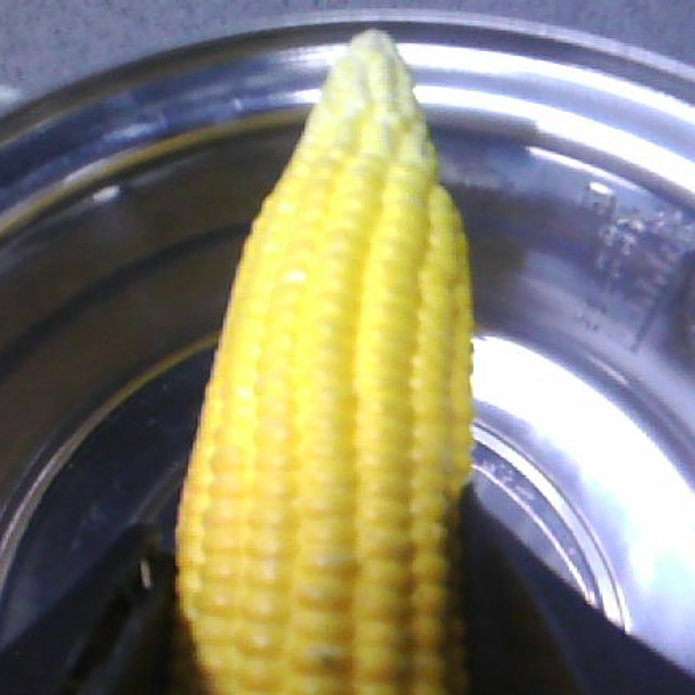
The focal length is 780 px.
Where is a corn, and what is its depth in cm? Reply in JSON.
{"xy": [318, 644], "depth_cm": 9.3}
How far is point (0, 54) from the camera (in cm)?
38.0
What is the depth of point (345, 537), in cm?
9.6
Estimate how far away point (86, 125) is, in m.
0.174
